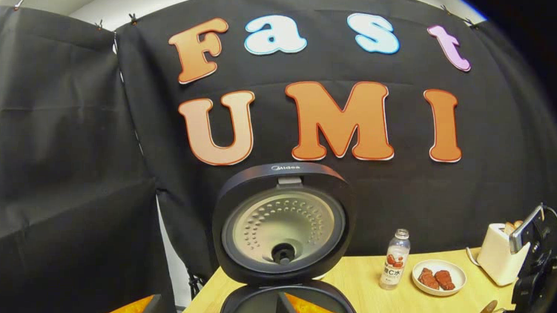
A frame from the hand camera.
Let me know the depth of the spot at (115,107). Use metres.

0.849 m

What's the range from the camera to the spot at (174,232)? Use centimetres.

99.7 cm

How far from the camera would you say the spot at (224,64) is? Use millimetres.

872 mm

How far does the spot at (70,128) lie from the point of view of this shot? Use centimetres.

57.0 cm

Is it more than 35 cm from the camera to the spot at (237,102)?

Yes

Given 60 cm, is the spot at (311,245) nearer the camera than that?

Yes

